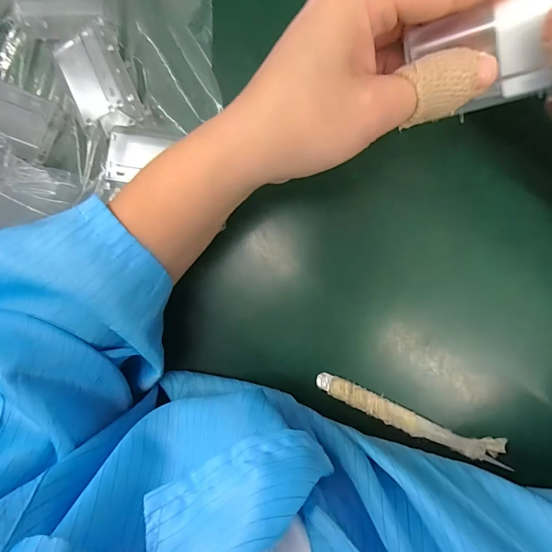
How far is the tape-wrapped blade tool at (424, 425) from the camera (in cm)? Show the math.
Edges: (315, 383), (506, 453)
Real size across the line of sight: about 13.1 cm
Size in the image = sqrt((506 - 315)^2 + (453 - 383)^2) = 203 px
Focal length: about 360 px
Distance = focal length * real size / size in the image = 360 * 13.1 / 203 = 23.2 cm
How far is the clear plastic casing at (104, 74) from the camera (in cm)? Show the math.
Edges: (84, 28), (129, 126)
Real size across the line of sight: about 6.7 cm
Size in the image = sqrt((129 - 84)^2 + (126 - 28)^2) = 108 px
Distance = focal length * real size / size in the image = 360 * 6.7 / 108 = 22.3 cm
